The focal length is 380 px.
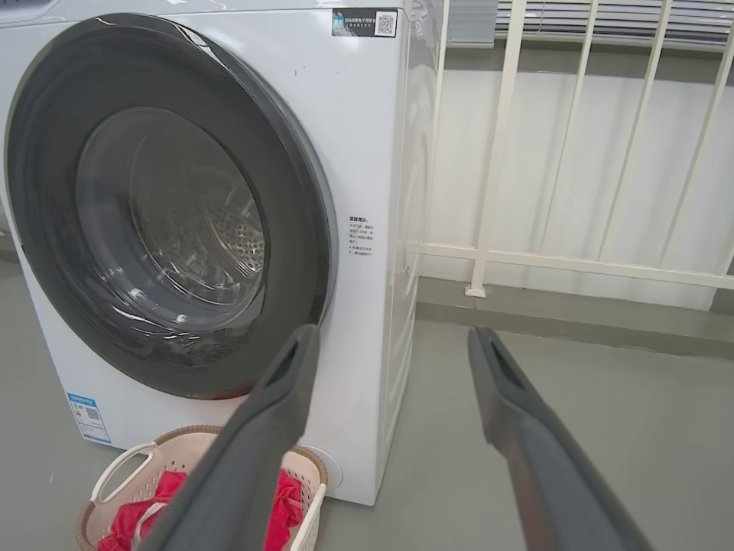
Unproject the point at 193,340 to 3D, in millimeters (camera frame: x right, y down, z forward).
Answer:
(-248, 93, 541)

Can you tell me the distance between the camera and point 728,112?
994 mm

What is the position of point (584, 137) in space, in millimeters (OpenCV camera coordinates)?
(631, -402, 1061)

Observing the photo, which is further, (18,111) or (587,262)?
(587,262)

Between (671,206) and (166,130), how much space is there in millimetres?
1318

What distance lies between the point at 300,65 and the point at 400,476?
0.645 metres

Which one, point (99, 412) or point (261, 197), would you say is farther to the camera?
point (99, 412)

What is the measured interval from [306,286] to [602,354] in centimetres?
96.8

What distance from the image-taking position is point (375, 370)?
0.491 meters

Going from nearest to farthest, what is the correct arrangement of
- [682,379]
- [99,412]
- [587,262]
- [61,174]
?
[61,174], [99,412], [682,379], [587,262]

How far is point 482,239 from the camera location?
116.3 cm

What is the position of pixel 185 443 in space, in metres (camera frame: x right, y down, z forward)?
(-0.283, 0.261, 0.585)

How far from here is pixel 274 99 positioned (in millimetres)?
382

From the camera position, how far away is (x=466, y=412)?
806 millimetres

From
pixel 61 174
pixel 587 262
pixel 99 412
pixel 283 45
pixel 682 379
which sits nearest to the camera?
pixel 283 45

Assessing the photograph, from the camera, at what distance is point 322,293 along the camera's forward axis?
42.7 centimetres

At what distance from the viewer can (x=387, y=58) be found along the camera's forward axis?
1.223 ft

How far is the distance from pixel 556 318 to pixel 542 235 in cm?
26.8

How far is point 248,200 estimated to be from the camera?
46.8 centimetres

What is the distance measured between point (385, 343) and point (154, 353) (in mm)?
338

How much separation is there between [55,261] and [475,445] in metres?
0.763

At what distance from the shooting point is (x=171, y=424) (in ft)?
2.050

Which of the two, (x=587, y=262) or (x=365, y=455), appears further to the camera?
(x=587, y=262)
